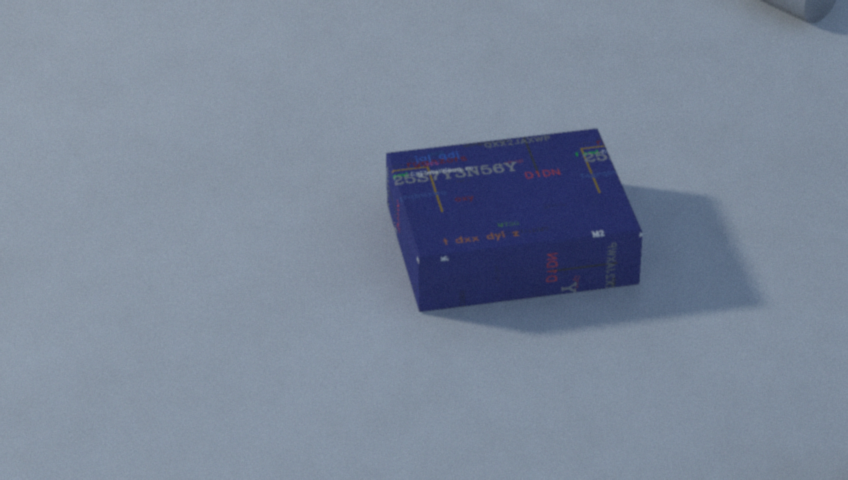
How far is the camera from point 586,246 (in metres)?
0.892

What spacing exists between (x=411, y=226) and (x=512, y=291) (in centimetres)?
4.6

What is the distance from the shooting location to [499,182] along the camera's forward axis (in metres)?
0.917

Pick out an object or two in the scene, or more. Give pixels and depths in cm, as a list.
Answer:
- box (512, 219): 89.8 cm

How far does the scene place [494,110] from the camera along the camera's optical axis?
100.4 cm

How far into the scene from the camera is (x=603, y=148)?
36.81 inches

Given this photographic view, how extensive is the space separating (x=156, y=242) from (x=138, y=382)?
84mm

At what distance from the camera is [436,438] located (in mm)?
841

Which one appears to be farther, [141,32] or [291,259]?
[141,32]

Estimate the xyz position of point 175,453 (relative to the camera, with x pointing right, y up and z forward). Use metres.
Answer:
(-0.088, -0.076, 0.836)

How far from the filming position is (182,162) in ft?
3.200

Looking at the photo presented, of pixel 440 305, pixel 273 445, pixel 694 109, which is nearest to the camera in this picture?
pixel 273 445

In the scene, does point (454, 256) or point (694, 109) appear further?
point (694, 109)

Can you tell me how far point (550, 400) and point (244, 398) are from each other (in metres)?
0.111

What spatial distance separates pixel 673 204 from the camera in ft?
3.116

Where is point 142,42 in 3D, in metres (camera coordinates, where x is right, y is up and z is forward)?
(-0.125, 0.088, 1.048)

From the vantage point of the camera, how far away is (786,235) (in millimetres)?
933

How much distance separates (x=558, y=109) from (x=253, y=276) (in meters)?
0.167
